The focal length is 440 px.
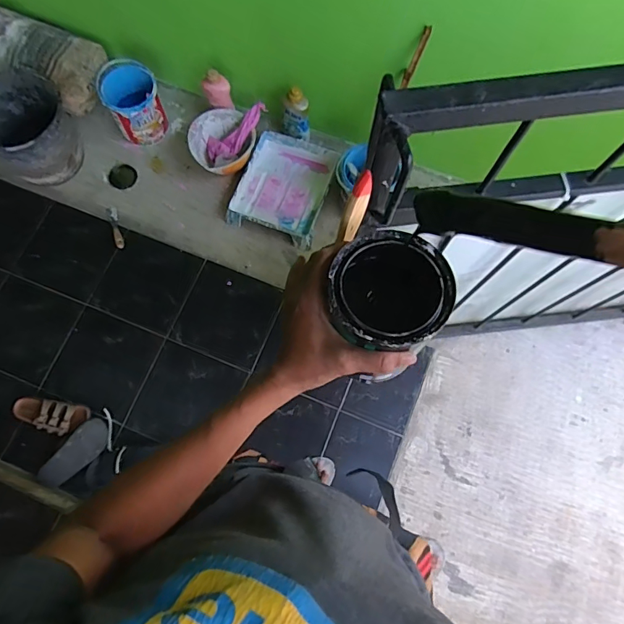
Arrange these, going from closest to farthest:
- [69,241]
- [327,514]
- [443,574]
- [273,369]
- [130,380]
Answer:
[327,514], [273,369], [443,574], [130,380], [69,241]

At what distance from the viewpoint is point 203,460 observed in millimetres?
367

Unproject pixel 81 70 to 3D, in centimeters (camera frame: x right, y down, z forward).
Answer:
(-80.7, -84.0, 153.3)

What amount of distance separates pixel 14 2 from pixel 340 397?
1.877m

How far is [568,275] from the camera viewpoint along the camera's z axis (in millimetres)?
1177

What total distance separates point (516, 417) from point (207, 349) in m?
0.978

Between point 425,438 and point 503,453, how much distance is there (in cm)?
23.2

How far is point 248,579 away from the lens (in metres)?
0.201

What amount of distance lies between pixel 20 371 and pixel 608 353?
72.18 inches

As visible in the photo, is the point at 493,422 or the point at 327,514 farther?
the point at 493,422

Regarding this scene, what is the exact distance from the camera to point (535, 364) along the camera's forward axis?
4.601 ft

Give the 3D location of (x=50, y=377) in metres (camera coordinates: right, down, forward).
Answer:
(-0.821, 0.207, 1.338)

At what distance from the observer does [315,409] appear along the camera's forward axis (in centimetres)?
133.0

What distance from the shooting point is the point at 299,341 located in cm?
38.1

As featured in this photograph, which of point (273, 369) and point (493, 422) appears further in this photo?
point (493, 422)

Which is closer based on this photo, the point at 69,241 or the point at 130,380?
the point at 130,380

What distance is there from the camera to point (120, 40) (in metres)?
1.711

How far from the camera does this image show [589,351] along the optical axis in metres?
1.428

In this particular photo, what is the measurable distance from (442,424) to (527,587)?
485 mm

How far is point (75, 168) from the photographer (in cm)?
153.3

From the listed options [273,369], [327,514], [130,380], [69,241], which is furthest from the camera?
[69,241]

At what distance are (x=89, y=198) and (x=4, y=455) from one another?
88.7cm

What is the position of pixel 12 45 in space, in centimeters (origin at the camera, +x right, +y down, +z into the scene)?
(-104.8, -93.0, 152.8)
